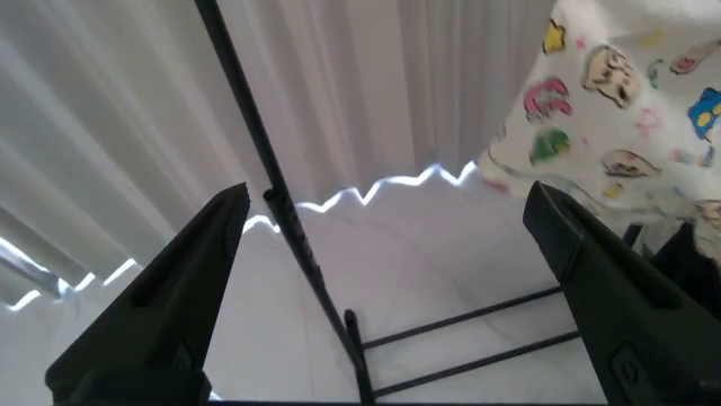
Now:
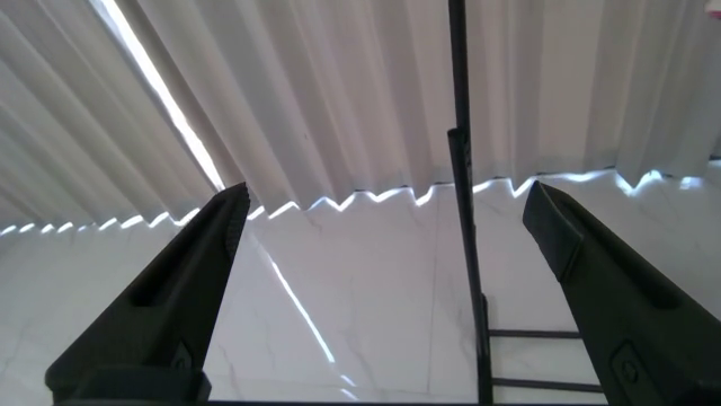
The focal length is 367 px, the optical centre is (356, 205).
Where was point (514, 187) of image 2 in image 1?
[361, 195]
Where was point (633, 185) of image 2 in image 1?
[457, 177]
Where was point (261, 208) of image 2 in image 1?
[91, 275]
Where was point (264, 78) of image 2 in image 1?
[53, 128]
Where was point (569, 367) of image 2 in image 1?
[436, 357]
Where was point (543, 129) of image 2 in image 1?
[375, 139]
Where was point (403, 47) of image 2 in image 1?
[220, 79]
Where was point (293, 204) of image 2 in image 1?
[133, 262]
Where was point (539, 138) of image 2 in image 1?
[373, 147]
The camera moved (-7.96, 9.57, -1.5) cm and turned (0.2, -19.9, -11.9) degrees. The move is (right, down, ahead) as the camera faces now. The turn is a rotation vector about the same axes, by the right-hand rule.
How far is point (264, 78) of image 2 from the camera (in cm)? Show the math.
Match in image 1: (53, 128)
Lens distortion: small
Corrected for the turn = (53, 128) rotated by (-0.2, 19.9, 11.9) degrees = (241, 104)
Parallax in y = 104 - 78 = 26 px
Pixels from centre = 104 - 205 = -101 px
Depth = (focal length * move down - pixels from centre * move ahead) / parallax = (367 * 9.57 - (-101) * (-1.5)) / 26 = (3512.19 - 151.5) / 26 = 3360.69 / 26 = 129.3 cm
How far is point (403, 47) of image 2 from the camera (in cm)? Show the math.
Match in image 1: (220, 79)
Lens distortion: small
Corrected for the turn = (220, 79) rotated by (-0.2, 19.9, 11.9) degrees = (379, 76)
Parallax in y = 76 - 47 = 29 px
Pixels from centre = 76 - 205 = -129 px
Depth = (focal length * move down - pixels from centre * move ahead) / parallax = (367 * 9.57 - (-129) * (-1.5)) / 29 = (3512.19 - 193.5) / 29 = 3318.69 / 29 = 114.4 cm
